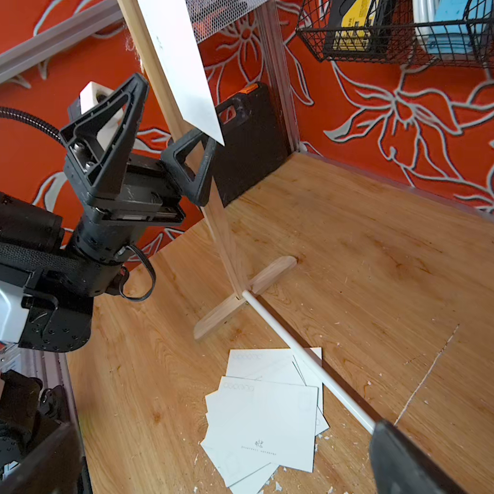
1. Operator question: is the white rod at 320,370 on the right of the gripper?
Yes.
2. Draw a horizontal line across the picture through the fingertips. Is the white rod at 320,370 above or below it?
The white rod at 320,370 appears above the fingertips in the picture.
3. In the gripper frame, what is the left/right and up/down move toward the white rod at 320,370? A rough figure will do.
Move 12 cm right and 23 cm down.
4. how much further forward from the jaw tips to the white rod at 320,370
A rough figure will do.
Something like 26 cm.
